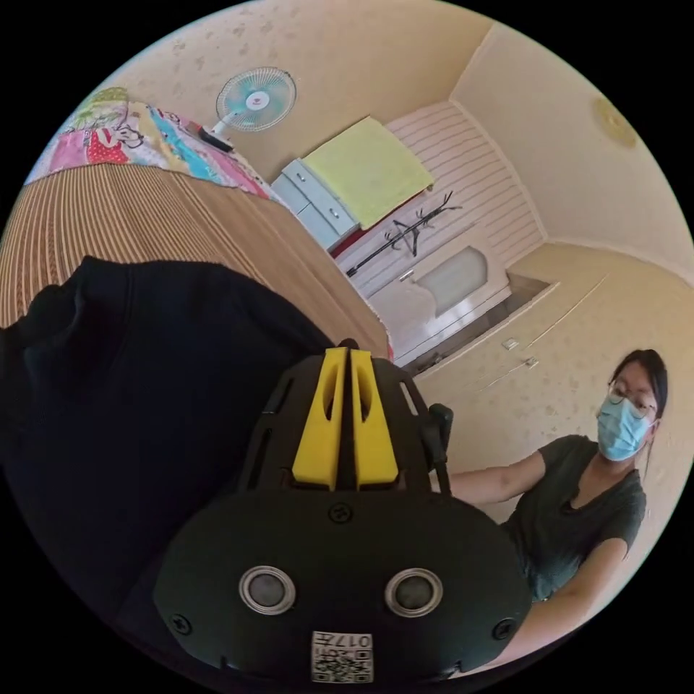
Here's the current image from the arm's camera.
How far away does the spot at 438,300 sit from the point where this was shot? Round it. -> 95 inches or so.
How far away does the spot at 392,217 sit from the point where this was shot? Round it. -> 77 inches or so.
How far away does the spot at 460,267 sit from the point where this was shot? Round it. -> 86 inches or so.
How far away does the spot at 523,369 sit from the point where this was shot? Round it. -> 44 inches or so.
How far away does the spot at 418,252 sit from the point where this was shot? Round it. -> 85 inches or so.
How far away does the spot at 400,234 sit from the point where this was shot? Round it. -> 77 inches or so.
